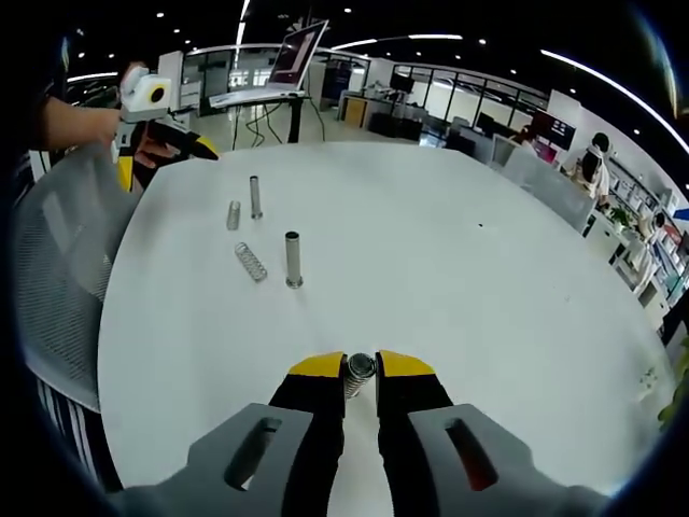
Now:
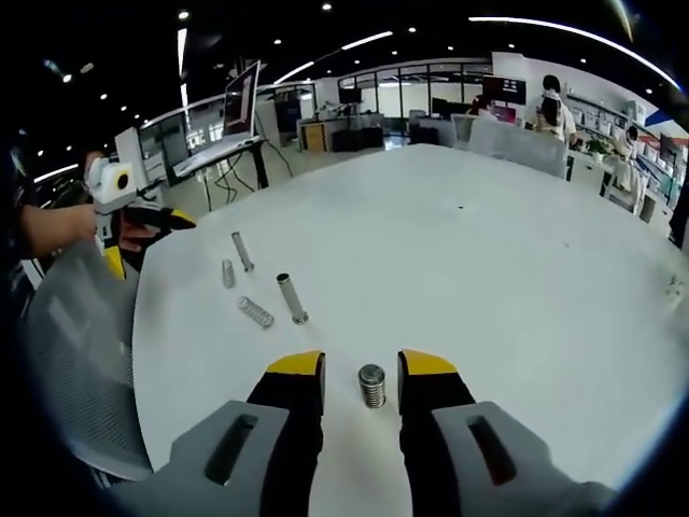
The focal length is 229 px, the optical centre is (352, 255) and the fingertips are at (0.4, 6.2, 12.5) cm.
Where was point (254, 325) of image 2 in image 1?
[245, 275]
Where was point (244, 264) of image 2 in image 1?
[253, 210]
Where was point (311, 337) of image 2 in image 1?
[302, 304]
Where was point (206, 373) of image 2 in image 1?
[182, 311]
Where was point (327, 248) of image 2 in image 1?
[342, 219]
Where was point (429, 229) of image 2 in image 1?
[445, 236]
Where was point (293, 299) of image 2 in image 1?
[295, 261]
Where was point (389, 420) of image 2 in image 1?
[366, 422]
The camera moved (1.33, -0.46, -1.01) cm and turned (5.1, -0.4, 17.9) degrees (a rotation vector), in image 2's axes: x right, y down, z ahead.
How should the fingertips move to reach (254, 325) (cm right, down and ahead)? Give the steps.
In image 1: (245, 275)
Lens distortion: small
Without the rotation = (245, 275) rotated by (-5.1, 0.4, -17.9) degrees = (260, 328)
Parallax in x = 260 - 254 = 6 px, too small to triangulate
Estimated depth ≈ 21.9 cm
Right of the camera ≈ -10.5 cm
Down from the camera ≈ 7.5 cm
From the fingertips = (right, down, depth) - fingertips = (-10.5, 7.5, 21.9) - (0.4, 6.2, 12.5) = (-10.9, 1.3, 9.4) cm
Would closing now pinch that exact spot? no
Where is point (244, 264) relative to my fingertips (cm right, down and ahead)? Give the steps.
In image 1: (253, 210)
Lens distortion: small
Without the rotation = (253, 210) rotated by (-5.1, 0.4, -17.9) degrees = (250, 262)
Parallax in x = 250 - 244 = 6 px, too small to triangulate
Estimated depth ≈ 29.3 cm
Right of the camera ≈ -15.0 cm
Down from the camera ≈ 1.3 cm
From the fingertips = (right, down, depth) - fingertips = (-15.0, 1.3, 29.3) - (0.4, 6.2, 12.5) = (-15.4, -4.9, 16.8) cm
Would closing now pinch that exact spot? no
